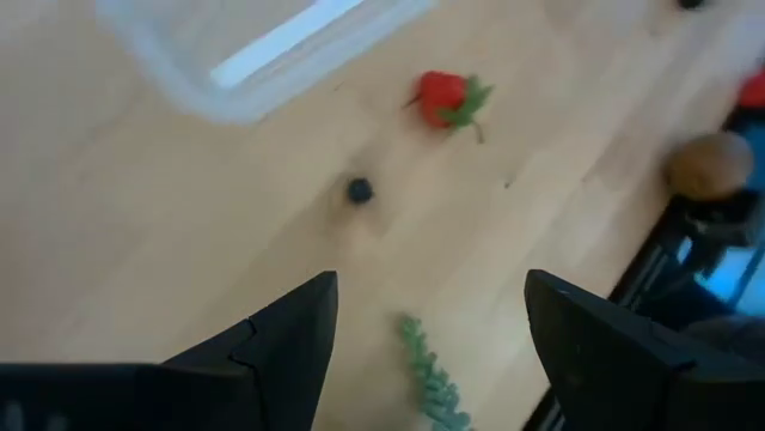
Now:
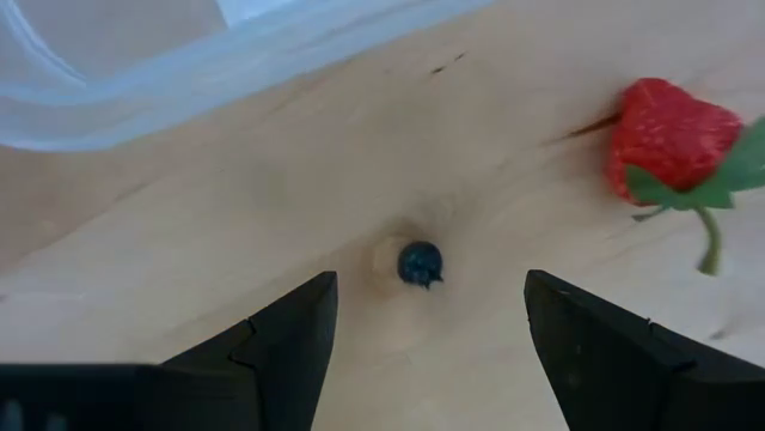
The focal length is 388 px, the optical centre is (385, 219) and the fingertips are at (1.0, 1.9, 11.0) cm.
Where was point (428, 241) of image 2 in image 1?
[361, 176]
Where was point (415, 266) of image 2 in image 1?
[359, 191]
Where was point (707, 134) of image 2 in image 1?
[456, 85]
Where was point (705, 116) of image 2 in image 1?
[454, 79]
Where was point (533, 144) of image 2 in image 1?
[389, 115]
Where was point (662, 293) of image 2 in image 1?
[473, 168]
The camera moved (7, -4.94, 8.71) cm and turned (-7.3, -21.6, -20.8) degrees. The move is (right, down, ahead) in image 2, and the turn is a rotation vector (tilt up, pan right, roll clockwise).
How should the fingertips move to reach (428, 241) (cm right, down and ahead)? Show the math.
Same point in image 1: (361, 176)
Lens distortion: small
Corrected for the turn = (361, 176) rotated by (7.3, 21.6, 20.8) degrees = (538, 143)
Shift in x = 538 - 428 = 110 px
Pixels from centre = 538 - 385 = 153 px
Depth = (focal length * move right - pixels from centre * move ahead) / shift = (388 * 7 - 153 * 8.71) / 110 = (2716 - 1332.63) / 110 = 1383.37 / 110 = 12.6 cm
Right of the camera = (x - centre x) * depth / focal length = (428 - 385) * 12.6 / 388 = 1.4 cm
Down from the camera = (y - centre y) * depth / focal length = (241 - 219) * 12.6 / 388 = 0.7 cm
Offset = (right, down, depth) - fingertips = (1.4, 0.7, 12.6) - (1.0, 1.9, 11.0) = (0.4, -1.2, 1.6) cm
Would closing now pinch that exact spot? no
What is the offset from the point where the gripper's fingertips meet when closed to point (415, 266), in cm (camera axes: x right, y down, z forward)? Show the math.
Same point in image 1: (359, 191)
Lens distortion: small
Corrected for the turn = (359, 191) rotated by (7.3, 21.6, 20.8) degrees = (529, 158)
Shift in x = 529 - 415 = 114 px
Pixels from centre = 529 - 385 = 144 px
Depth = (focal length * move right - pixels from centre * move ahead) / shift = (388 * 7 - 144 * 8.71) / 114 = (2716 - 1254.24) / 114 = 1461.76 / 114 = 12.8 cm
Right of the camera = (x - centre x) * depth / focal length = (415 - 385) * 12.8 / 388 = 1.0 cm
Down from the camera = (y - centre y) * depth / focal length = (266 - 219) * 12.8 / 388 = 1.6 cm
Offset = (right, down, depth) - fingertips = (1.0, 1.6, 12.8) - (1.0, 1.9, 11.0) = (0.0, -0.3, 1.8) cm
Would closing now pinch that exact spot? no
